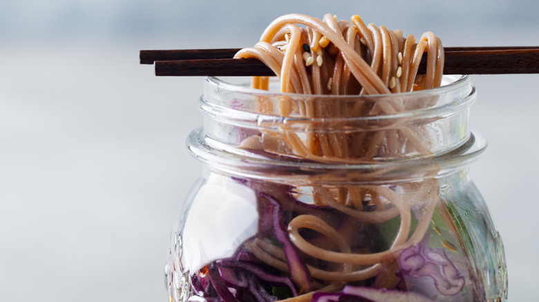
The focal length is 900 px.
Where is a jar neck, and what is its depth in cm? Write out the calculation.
Pixel: (337, 132)
Edges: (194, 132), (482, 138)
Apparent size = √((482 - 194)² + (138 - 132)²) = 288 px
True size ≈ 7.3 cm
Depth = focal length · true size / apparent size = 900 · 7.3 / 288 = 22.8 cm
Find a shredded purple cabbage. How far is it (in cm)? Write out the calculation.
Pixel: (430, 271)
Edges: (400, 254), (461, 288)
Apparent size = √((461 - 400)² + (288 - 254)²) = 70 px
True size ≈ 1.8 cm
Depth = focal length · true size / apparent size = 900 · 1.8 / 70 = 23.1 cm
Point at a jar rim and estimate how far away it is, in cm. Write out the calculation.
Pixel: (311, 168)
Edges: (188, 149), (481, 156)
Apparent size = √((481 - 188)² + (156 - 149)²) = 293 px
True size ≈ 7.5 cm
Depth = focal length · true size / apparent size = 900 · 7.5 / 293 = 23.0 cm
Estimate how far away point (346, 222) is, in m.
0.225
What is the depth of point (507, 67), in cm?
23.9
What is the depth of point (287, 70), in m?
0.228
